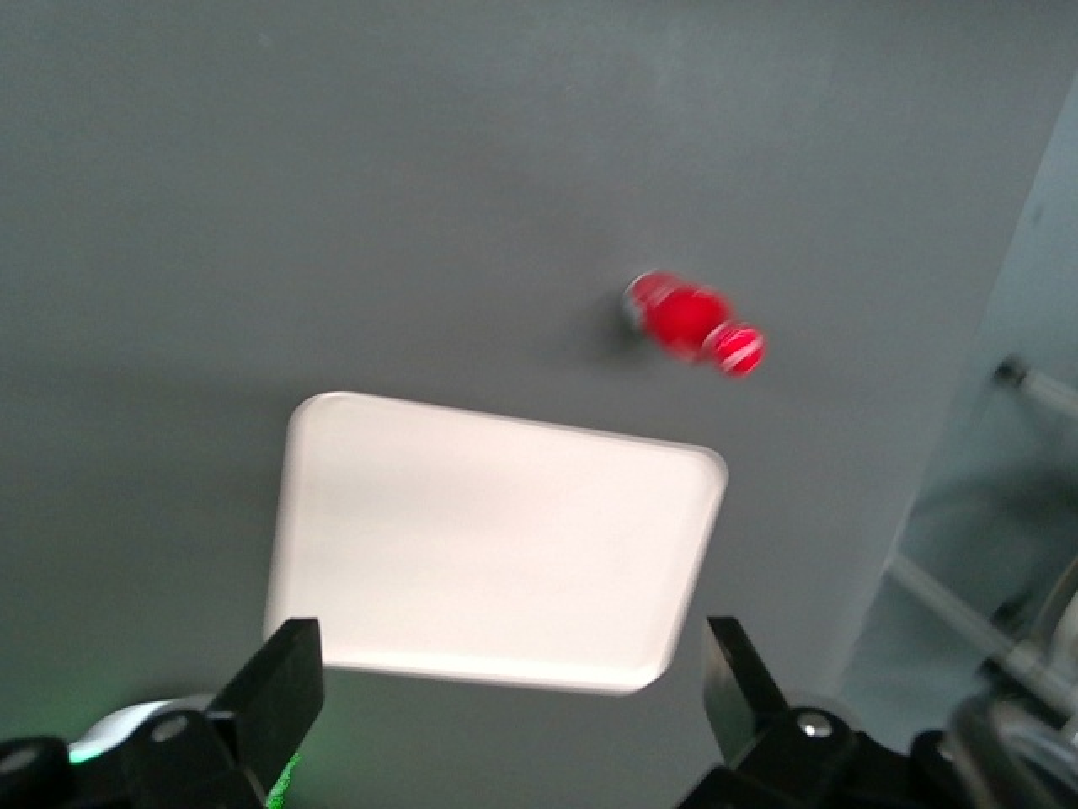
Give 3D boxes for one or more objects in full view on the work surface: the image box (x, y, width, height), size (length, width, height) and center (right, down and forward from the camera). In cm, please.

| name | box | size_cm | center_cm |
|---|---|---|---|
| red bottle | [623, 271, 142, 105] | [4.4, 4.3, 17.7] | [9.5, -6.5, 45.1] |

